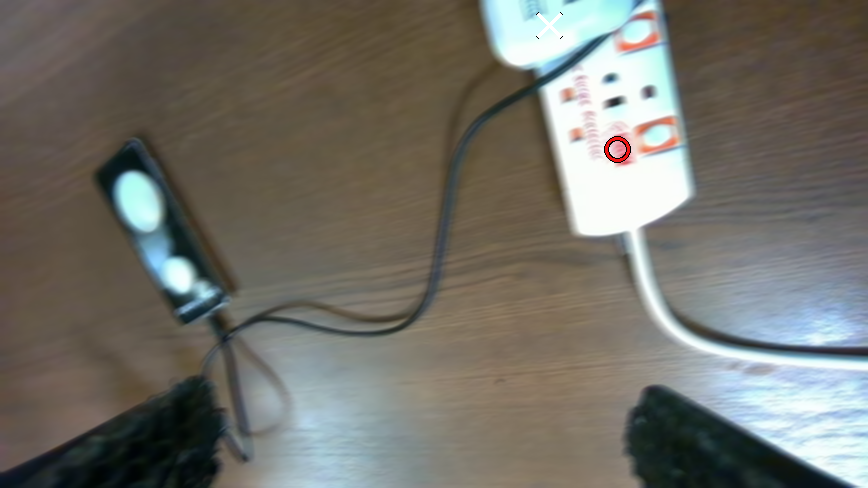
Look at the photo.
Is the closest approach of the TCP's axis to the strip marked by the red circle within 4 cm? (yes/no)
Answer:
No.
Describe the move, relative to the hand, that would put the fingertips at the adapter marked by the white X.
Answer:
Right: 5.6 cm, up: 7.9 cm, forward: 16.2 cm.
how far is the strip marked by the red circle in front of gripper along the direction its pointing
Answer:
About 16.9 cm.
